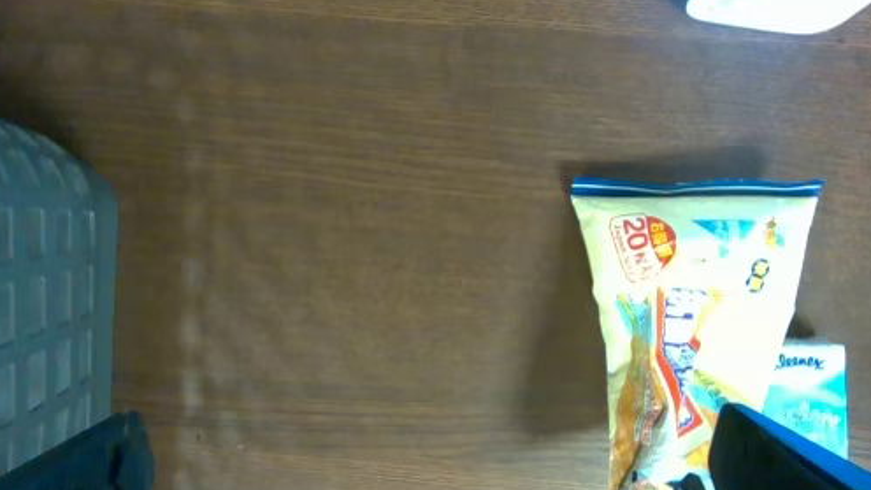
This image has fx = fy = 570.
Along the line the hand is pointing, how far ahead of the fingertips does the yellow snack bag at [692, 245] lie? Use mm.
It's 217 millimetres.
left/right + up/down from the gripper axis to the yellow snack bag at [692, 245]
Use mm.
The gripper should go 145 millimetres right and 72 millimetres down.
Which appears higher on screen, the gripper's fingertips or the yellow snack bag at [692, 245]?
The yellow snack bag at [692, 245] is higher in the image.
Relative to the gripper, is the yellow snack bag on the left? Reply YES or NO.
NO
